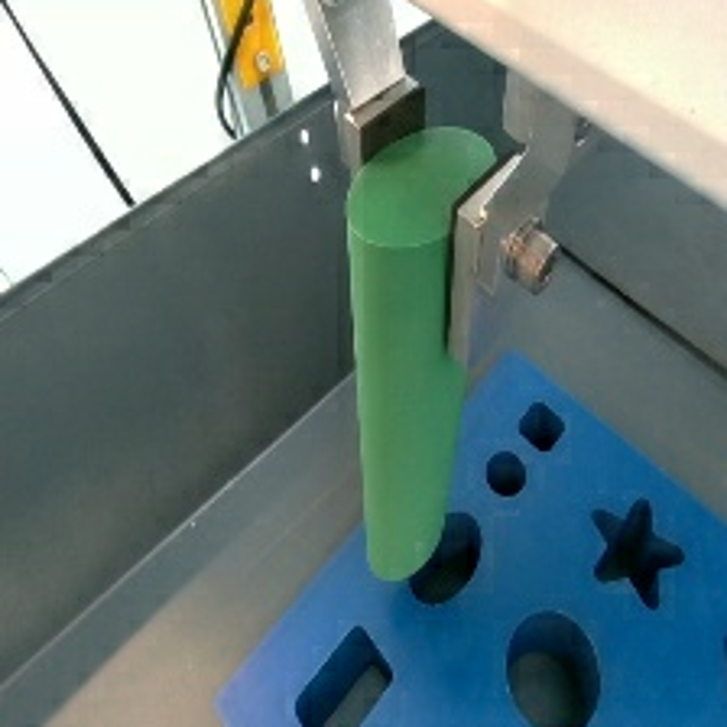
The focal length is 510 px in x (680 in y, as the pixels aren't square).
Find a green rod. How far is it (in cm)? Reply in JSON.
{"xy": [407, 361], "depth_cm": 14.3}
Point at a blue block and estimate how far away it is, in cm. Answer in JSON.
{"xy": [699, 572], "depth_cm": 25.0}
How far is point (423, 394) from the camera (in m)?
0.15
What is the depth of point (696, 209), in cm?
37.1
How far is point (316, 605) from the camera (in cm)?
26.2
